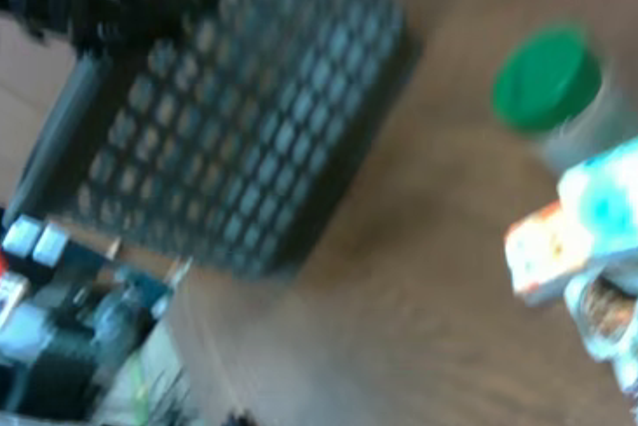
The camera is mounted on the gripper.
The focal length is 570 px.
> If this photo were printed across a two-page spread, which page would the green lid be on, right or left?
Right.
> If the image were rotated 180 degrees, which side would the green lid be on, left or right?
Left.
